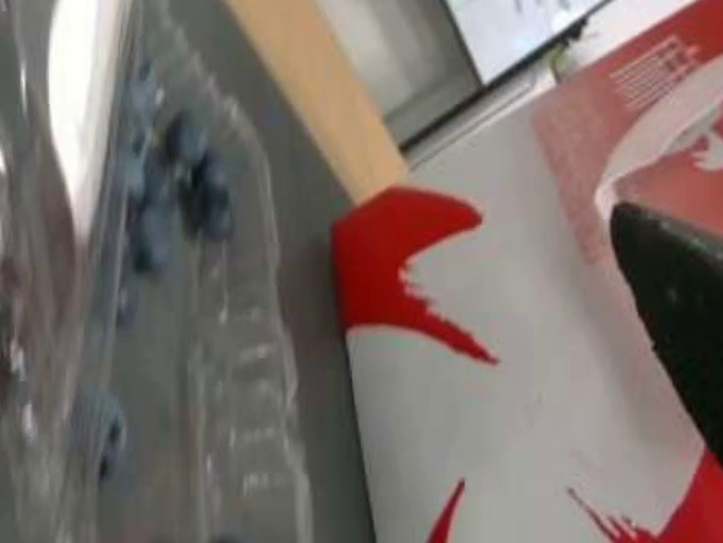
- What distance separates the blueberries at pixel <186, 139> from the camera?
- That's 290 millimetres.
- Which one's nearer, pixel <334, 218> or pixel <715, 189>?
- Going with pixel <715, 189>.
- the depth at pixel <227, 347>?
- Maybe 279 millimetres.
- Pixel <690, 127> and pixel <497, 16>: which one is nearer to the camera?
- Pixel <690, 127> is closer.
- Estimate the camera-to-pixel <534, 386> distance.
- Looks like 355 millimetres.
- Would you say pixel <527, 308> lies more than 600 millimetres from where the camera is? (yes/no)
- no
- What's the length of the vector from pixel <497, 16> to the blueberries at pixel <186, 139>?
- approx 2986 millimetres
